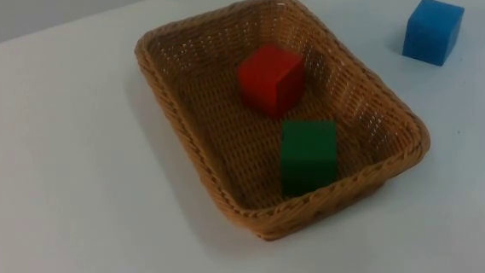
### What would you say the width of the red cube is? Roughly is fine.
7cm

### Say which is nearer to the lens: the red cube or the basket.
the basket

